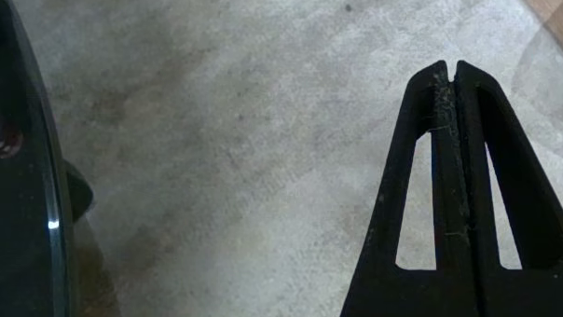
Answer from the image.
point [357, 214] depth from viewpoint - 70.5 cm
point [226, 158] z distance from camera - 75.3 cm
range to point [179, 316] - 71.8 cm
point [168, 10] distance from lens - 81.5 cm
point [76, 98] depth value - 80.9 cm
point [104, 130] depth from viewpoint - 79.1 cm
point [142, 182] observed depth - 76.6 cm
